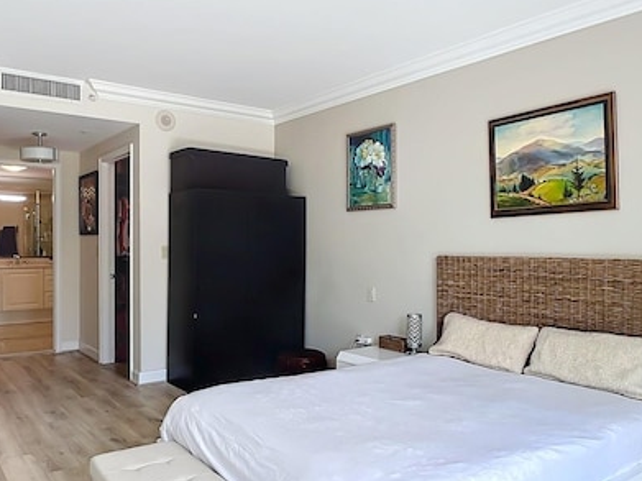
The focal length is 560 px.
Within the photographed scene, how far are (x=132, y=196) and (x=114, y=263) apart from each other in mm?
1070

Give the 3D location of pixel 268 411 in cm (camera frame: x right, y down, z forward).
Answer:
(-23, 73, 241)

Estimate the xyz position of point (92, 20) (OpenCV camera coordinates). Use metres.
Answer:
(-1.37, -1.32, 3.30)

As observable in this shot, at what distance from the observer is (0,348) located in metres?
6.61

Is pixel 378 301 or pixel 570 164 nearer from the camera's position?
pixel 570 164

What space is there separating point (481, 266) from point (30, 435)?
3.17 m

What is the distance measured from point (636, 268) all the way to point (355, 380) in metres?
1.60

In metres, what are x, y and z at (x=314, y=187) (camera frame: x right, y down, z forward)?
(-0.07, -0.50, 5.30)

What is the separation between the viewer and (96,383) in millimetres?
5049

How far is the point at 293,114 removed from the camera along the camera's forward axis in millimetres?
5504

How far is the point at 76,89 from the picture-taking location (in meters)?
4.58

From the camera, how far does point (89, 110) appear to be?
4670mm

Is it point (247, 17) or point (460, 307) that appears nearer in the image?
point (247, 17)

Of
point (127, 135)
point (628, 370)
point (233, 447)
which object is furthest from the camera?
point (127, 135)

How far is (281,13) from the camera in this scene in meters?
3.27

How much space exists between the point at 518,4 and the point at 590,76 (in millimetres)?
591

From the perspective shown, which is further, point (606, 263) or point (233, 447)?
point (606, 263)

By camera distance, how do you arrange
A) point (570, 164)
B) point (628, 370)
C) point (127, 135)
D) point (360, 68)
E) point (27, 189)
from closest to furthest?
point (628, 370) < point (570, 164) < point (360, 68) < point (127, 135) < point (27, 189)

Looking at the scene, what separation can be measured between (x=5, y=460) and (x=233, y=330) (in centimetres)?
195

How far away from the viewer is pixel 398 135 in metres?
4.42

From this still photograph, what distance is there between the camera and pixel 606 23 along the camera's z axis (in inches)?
125

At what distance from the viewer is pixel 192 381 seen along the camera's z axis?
182 inches

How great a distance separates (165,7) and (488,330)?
2.72 m
